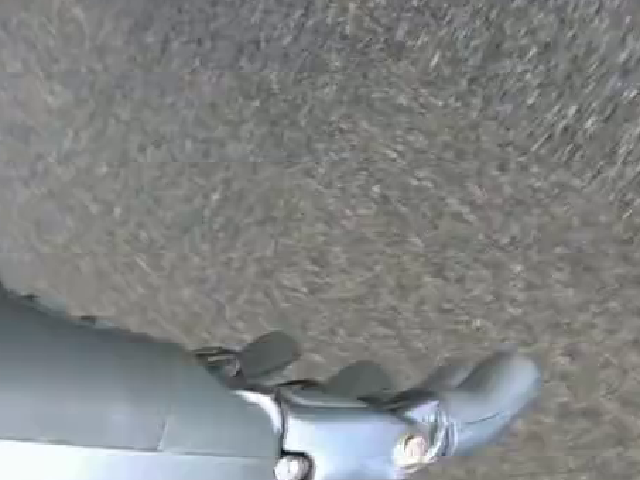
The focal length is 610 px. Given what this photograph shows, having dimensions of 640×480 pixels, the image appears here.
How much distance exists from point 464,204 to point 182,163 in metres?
0.33

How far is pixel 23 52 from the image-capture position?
82.8cm

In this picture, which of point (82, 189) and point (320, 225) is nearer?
point (320, 225)

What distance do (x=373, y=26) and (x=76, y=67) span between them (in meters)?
0.43

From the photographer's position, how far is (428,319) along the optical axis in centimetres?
51.7

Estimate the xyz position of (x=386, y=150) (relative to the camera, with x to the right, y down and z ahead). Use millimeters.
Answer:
(57, -77, 520)

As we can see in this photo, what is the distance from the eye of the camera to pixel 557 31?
423 mm

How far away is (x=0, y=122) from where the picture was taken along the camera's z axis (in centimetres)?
88.1

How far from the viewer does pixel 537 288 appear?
0.46m

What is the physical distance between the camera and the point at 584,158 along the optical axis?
42.5 cm

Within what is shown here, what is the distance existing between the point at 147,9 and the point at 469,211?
1.416 ft

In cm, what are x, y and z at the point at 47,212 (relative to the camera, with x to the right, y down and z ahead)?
(-36.5, -3.8, 83.8)

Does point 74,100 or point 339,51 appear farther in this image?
point 74,100

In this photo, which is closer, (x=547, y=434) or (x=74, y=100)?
(x=547, y=434)

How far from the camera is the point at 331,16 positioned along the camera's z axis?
0.53 m

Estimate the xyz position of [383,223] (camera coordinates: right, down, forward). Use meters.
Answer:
(0.056, -0.015, 0.531)

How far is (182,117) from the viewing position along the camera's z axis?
0.66 metres

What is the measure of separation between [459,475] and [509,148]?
27.7 cm

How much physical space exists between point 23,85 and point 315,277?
1.748 ft

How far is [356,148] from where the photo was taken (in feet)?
1.76

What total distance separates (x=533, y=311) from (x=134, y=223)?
0.47m
